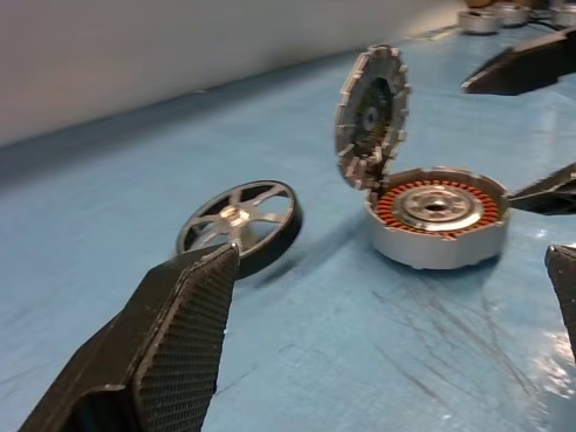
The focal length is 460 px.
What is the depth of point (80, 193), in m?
0.399
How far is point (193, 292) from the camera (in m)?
0.080
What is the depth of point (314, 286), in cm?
27.9
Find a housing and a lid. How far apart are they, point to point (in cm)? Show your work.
Housing: pixel (433, 221), depth ≈ 29.1 cm
Lid: pixel (370, 115), depth ≈ 29.8 cm
Offset across the image ≈ 7.9 cm
Depth offset = 29.8 − 29.1 = 0.7 cm
Distance = √(offset across the image² + depth offset²) = √(7.9² + 0.7²) = 7.9 cm
